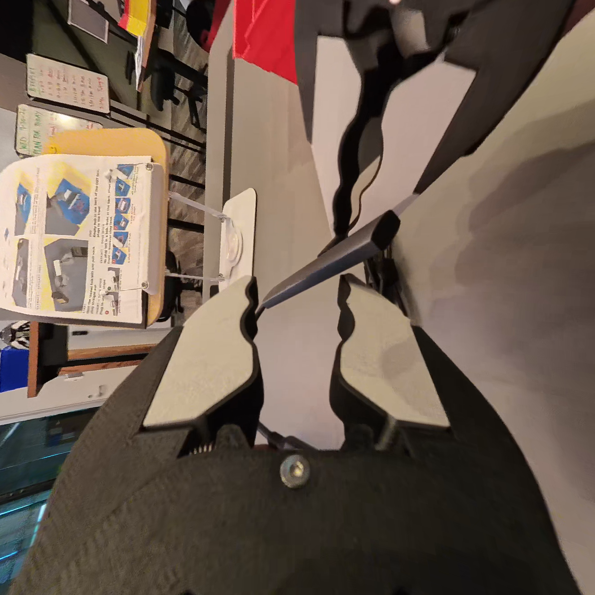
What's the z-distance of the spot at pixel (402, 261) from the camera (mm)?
roughly 246 mm
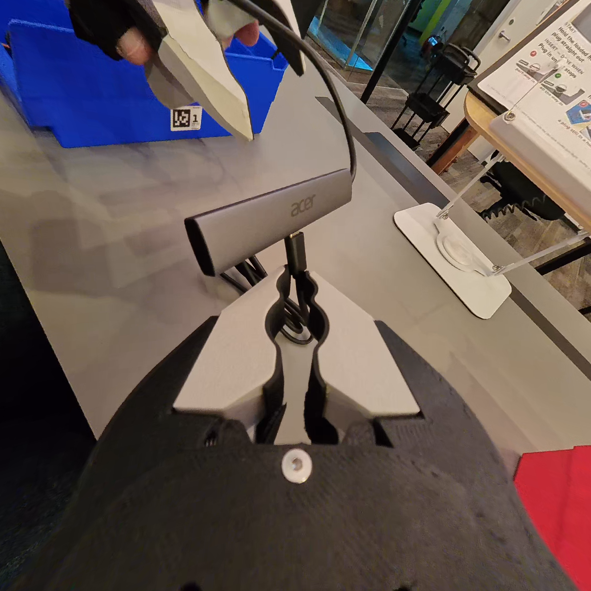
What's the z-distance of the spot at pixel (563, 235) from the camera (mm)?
roughly 3024 mm
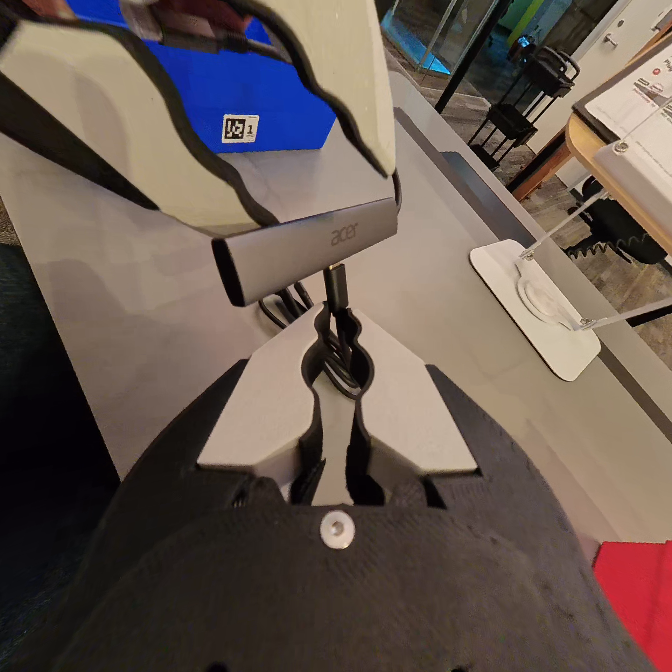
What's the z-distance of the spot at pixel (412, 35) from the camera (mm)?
roughly 3224 mm
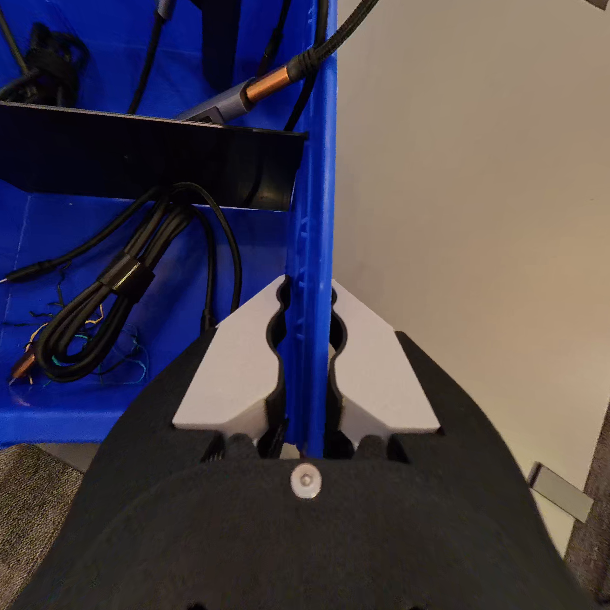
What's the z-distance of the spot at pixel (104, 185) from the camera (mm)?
roughly 163 mm
